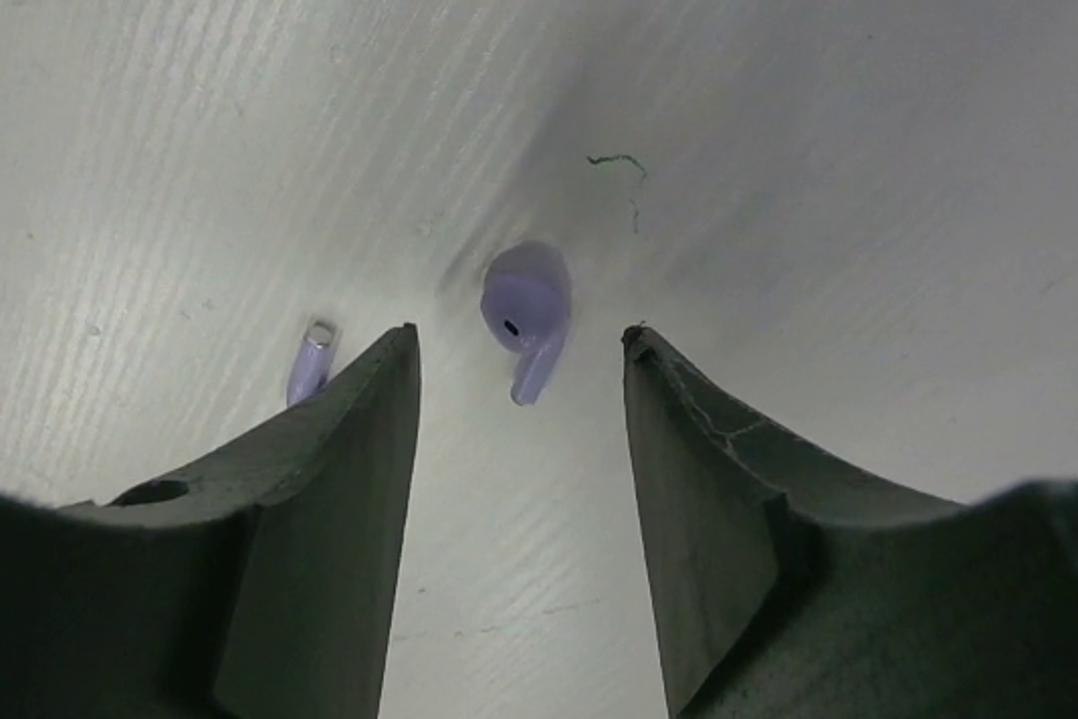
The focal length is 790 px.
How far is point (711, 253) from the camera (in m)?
0.15
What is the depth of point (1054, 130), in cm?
13.1
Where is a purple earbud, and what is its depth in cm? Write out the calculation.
Position in the image: (525, 307)
Endpoints: (485, 323), (570, 323)
Size in the image = 570 - 485 = 85 px
True size ~ 1.7 cm
Depth = focal length * true size / size in the image = 790 * 1.7 / 85 = 15.8 cm
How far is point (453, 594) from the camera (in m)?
0.21
